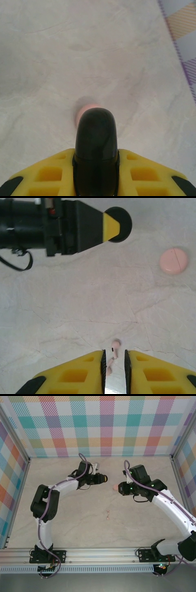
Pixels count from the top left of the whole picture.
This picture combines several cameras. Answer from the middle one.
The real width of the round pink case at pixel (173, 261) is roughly 1.9 inches.
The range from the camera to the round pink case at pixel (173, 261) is 11.4 inches.
